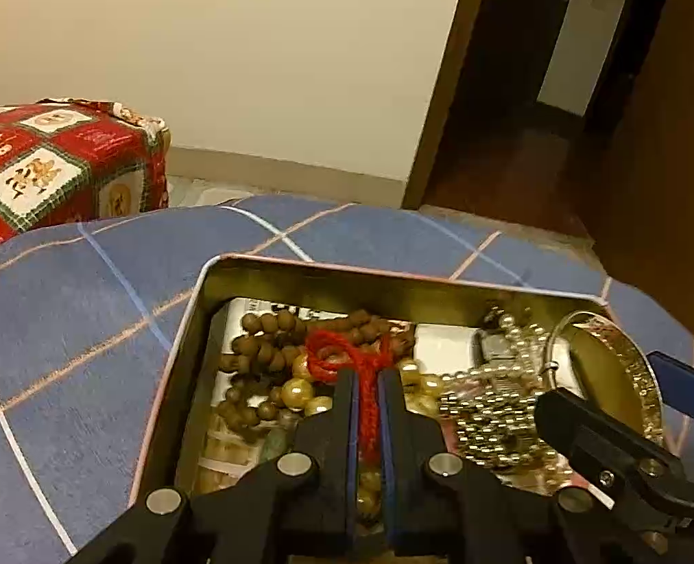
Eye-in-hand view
> Report the depth value at the blue cloth seen at (36, 348). Report lengths in m. Digits only.
0.162
> Guess how far the open gold-lined tin seen at (289, 276) is from the lens. Report lengths in m. Digits only.
0.184
> Identify the one closer to the camera: the spot at pixel (562, 444) or the spot at pixel (161, 300).
spot at pixel (562, 444)
> Compute the depth of the spot at pixel (361, 137) in camera coordinates. Report lengths in m. Digits only.
1.274
> I need to know which is nearer the camera, the spot at pixel (437, 283) or the spot at pixel (588, 103).
spot at pixel (437, 283)
